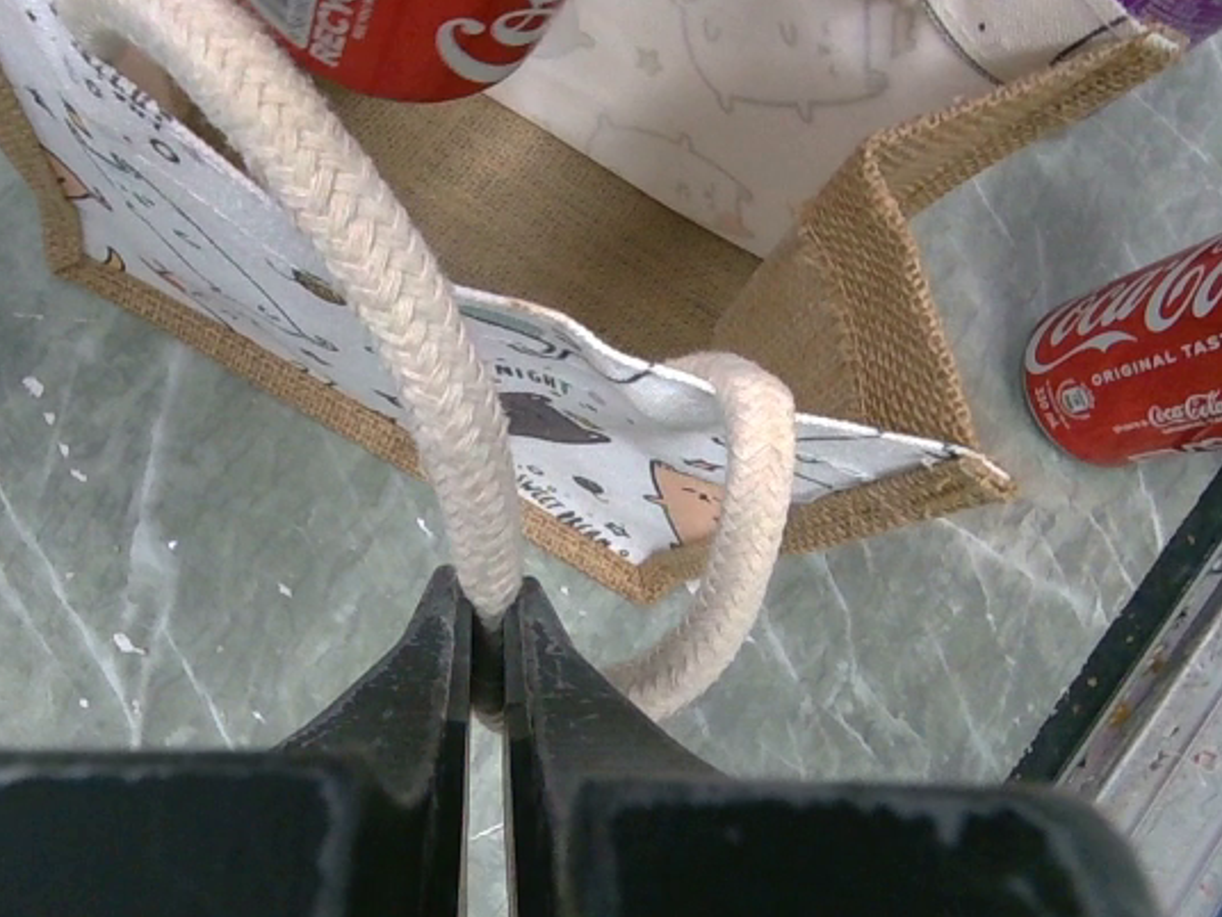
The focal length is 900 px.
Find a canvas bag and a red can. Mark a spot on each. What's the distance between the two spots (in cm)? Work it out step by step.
Canvas bag: pixel (614, 434), depth ≈ 19.0 cm
Red can: pixel (1127, 366), depth ≈ 28.3 cm
Difference across the image ≈ 17.8 cm
Depth difference = 28.3 - 19.0 = 9.3 cm
Total distance = √(difference across the image² + depth difference²) = √(17.8² + 9.3²) = 20.1 cm
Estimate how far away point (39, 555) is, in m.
0.263
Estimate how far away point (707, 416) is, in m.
0.157
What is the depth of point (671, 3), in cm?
24.3
